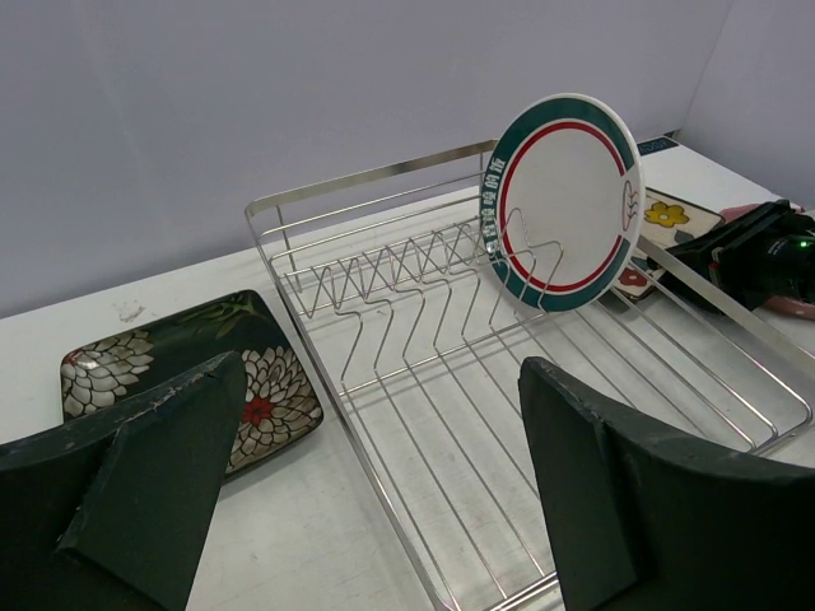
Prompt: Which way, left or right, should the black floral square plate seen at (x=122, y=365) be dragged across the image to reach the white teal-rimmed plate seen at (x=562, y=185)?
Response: Right.

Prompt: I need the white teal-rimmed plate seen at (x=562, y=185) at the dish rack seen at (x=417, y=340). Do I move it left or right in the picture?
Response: Left.

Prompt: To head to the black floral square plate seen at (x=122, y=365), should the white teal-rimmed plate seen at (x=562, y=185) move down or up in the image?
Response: Down.

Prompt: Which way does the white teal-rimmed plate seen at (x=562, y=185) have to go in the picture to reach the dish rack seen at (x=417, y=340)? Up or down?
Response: Down.

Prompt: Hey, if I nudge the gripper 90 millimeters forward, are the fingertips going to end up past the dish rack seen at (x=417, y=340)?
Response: Nope.

